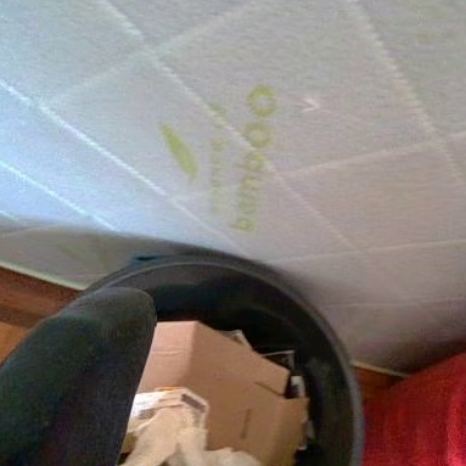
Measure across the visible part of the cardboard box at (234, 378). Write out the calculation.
Real size ≈ 9.7 cm
Endpoints: (208, 427), (250, 349)
Size in pixels = sqrt((250 - 208)^2 + (427 - 349)^2) = 89 px
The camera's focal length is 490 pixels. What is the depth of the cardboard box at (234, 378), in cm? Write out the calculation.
Distance from the camera = focal length * real size / size in pixels = 490 * 9.7 / 89 = 53.4 cm
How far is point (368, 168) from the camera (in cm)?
28.2
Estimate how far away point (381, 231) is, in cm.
35.8
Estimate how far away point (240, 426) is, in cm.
52.0
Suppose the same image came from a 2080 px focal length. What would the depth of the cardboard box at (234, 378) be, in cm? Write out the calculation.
Distance from the camera = focal length * real size / size in pixels = 2080 * 9.7 / 89 = 226.7 cm
